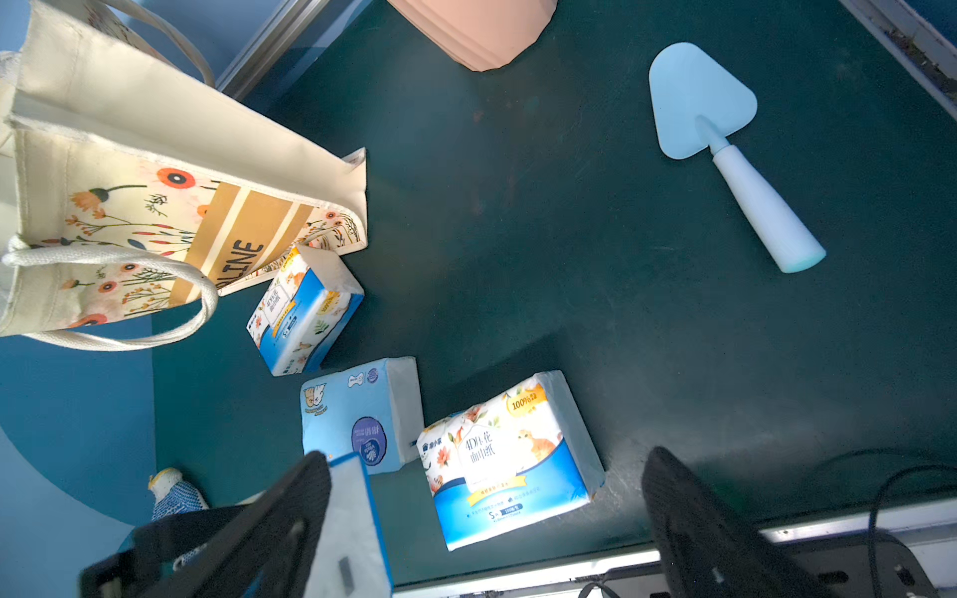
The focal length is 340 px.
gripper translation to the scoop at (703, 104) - Right by 188 mm, then up by 87 mm, then forward by 257 mm.
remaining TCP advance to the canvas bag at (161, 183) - 248 mm.
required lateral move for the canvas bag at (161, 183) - Left.
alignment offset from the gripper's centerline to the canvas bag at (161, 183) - Left by 296 mm, then up by 27 mm.
